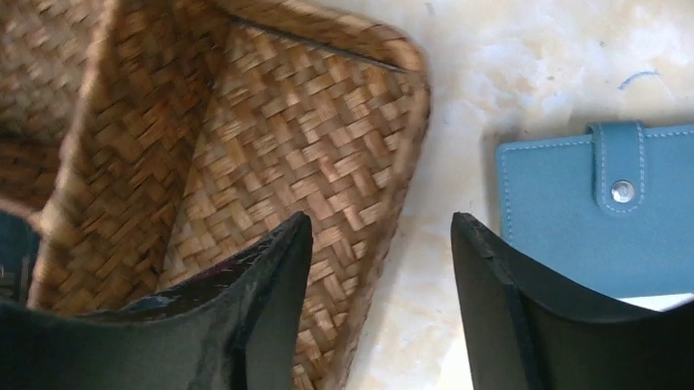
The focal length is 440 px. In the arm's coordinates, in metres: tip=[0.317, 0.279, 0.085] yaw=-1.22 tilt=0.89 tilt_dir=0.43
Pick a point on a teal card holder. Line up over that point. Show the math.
Teal card holder: at (623, 213)
Where the gripper would land: (397, 204)
Offset right in the image ≈ 0.101 m
Offset up in the image ≈ -0.001 m
Image right, in the arm's axes = (cos(yaw), sin(yaw)) = (cos(-1.22), sin(-1.22)) = (0.344, -0.939)
Image up, in the arm's axes = (-sin(yaw), cos(yaw)) = (0.939, 0.344)
Move = offset right × image right + offset up × image up = 0.101 × (0.344, -0.939) + (-0.001) × (0.939, 0.344) = (0.034, -0.095) m
Goal = tip + move = (0.317, 0.279) + (0.034, -0.095) = (0.351, 0.184) m
Distance to move = √(0.034² + (-0.095)²) = 0.101 m
Lined up to begin with (within 0.02 m)? 0.101 ≥ 0.02, so no
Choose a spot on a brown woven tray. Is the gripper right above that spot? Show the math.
Brown woven tray: at (198, 106)
Where the gripper would land: (397, 204)
Offset right in the image ≈ -0.096 m
Offset up in the image ≈ 0.047 m
Image right, in the arm's axes = (cos(yaw), sin(yaw)) = (cos(-1.22), sin(-1.22)) = (0.344, -0.939)
Image up, in the arm's axes = (-sin(yaw), cos(yaw)) = (0.939, 0.344)
Move = offset right × image right + offset up × image up = -0.096 × (0.344, -0.939) + 0.047 × (0.939, 0.344) = (0.011, 0.106) m
Goal = tip + move = (0.317, 0.279) + (0.011, 0.106) = (0.328, 0.385) m
Distance to move = √(0.011² + 0.106²) = 0.107 m
Lined up (within 0.02 m)? 0.107 ≥ 0.02, so no
